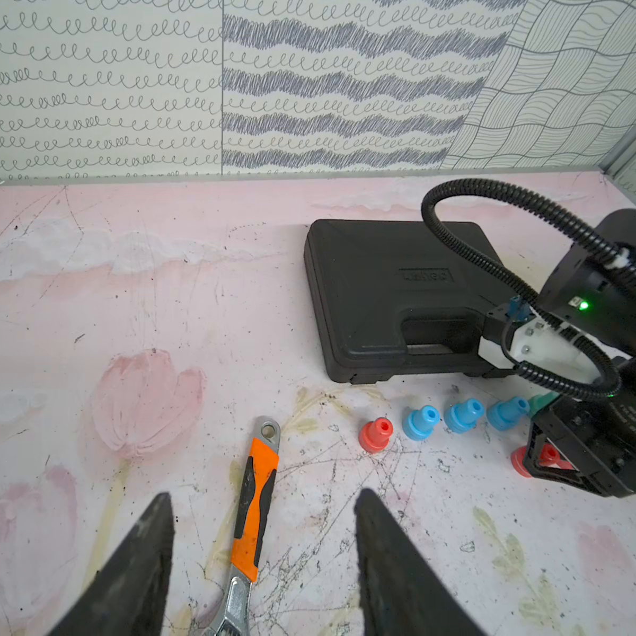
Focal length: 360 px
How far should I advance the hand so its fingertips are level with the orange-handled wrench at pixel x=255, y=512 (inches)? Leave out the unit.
5.3
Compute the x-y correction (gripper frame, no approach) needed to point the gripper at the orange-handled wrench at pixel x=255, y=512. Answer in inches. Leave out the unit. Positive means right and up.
-0.3, -7.5
